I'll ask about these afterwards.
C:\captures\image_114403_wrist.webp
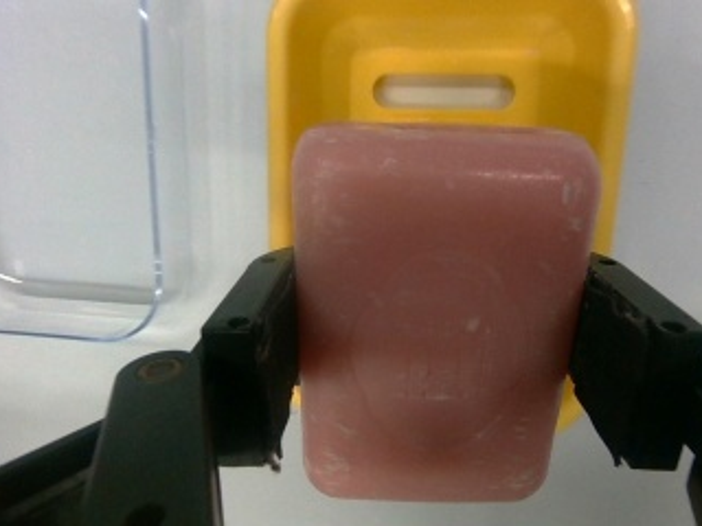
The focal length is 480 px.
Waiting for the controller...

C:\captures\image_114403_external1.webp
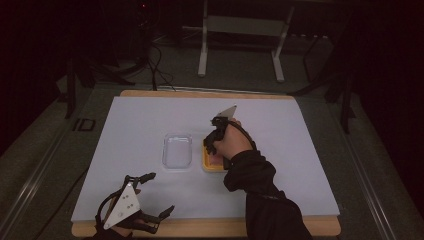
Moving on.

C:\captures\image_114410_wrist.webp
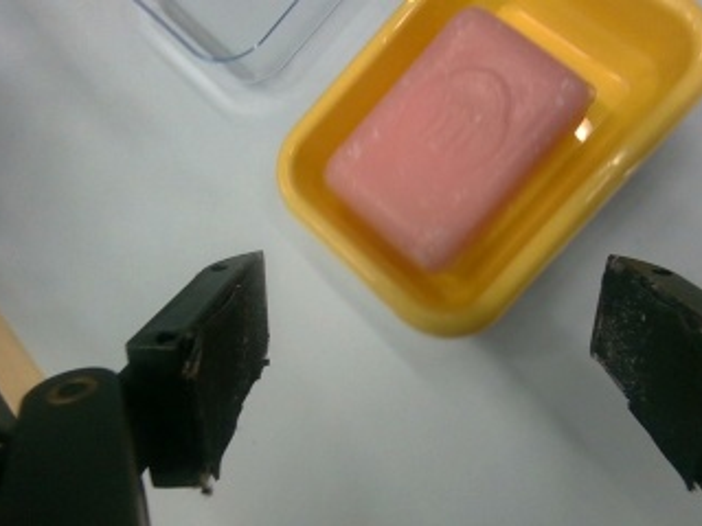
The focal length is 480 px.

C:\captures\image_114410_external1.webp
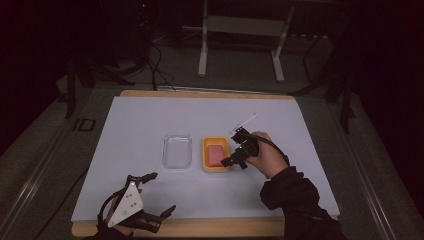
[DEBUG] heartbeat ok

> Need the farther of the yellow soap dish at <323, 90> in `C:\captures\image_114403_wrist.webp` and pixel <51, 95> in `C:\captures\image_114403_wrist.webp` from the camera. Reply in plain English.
Depth comparison of the yellow soap dish at <323, 90> in `C:\captures\image_114403_wrist.webp` and pixel <51, 95> in `C:\captures\image_114403_wrist.webp`: the farther is pixel <51, 95> in `C:\captures\image_114403_wrist.webp`.
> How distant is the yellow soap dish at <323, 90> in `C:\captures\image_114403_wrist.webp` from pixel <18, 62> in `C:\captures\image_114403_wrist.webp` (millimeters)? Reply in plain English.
From pixel <18, 62> in `C:\captures\image_114403_wrist.webp` to the yellow soap dish at <323, 90> in `C:\captures\image_114403_wrist.webp` it is 122 mm.
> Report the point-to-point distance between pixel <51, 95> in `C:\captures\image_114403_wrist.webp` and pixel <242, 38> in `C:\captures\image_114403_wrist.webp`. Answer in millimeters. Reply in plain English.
The segment joining pixel <51, 95> in `C:\captures\image_114403_wrist.webp` and pixel <242, 38> in `C:\captures\image_114403_wrist.webp` has a length of 76 mm.
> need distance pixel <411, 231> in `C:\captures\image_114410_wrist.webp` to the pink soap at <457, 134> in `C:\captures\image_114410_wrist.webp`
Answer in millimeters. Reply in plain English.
The actual distance between pixel <411, 231> in `C:\captures\image_114410_wrist.webp` and the pink soap at <457, 134> in `C:\captures\image_114410_wrist.webp` is close to 33 mm.
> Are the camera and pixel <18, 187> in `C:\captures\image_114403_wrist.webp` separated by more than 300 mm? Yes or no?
No.
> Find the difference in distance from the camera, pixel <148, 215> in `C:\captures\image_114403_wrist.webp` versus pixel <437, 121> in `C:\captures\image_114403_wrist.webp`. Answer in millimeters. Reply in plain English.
Seen from the camera, pixel <148, 215> in `C:\captures\image_114403_wrist.webp` lies further off than pixel <437, 121> in `C:\captures\image_114403_wrist.webp` by about 36 mm.
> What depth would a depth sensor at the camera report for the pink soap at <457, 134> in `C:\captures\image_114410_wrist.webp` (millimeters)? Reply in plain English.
Relative to the camera, the pink soap at <457, 134> in `C:\captures\image_114410_wrist.webp` sits at a depth of 144 mm.
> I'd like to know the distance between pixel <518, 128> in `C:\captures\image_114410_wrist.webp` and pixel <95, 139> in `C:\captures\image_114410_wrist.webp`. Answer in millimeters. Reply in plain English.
Measured in 3D, the distance from pixel <518, 128> in `C:\captures\image_114410_wrist.webp` to pixel <95, 139> in `C:\captures\image_114410_wrist.webp` is 200 mm.
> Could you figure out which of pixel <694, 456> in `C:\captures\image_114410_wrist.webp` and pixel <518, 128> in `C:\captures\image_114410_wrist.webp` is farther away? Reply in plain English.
Of the pair pixel <694, 456> in `C:\captures\image_114410_wrist.webp` and pixel <518, 128> in `C:\captures\image_114410_wrist.webp`, the one farther out is pixel <518, 128> in `C:\captures\image_114410_wrist.webp`.
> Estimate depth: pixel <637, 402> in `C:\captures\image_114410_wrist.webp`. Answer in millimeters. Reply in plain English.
The depth at pixel <637, 402> in `C:\captures\image_114410_wrist.webp` is 85 mm.
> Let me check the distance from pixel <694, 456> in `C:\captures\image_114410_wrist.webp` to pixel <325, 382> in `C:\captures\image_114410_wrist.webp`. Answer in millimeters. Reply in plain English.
A straight line from pixel <694, 456> in `C:\captures\image_114410_wrist.webp` to pixel <325, 382> in `C:\captures\image_114410_wrist.webp` would be 137 mm long.
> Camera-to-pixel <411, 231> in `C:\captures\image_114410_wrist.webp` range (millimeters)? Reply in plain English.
Measured from the camera, pixel <411, 231> in `C:\captures\image_114410_wrist.webp` is 146 mm away.
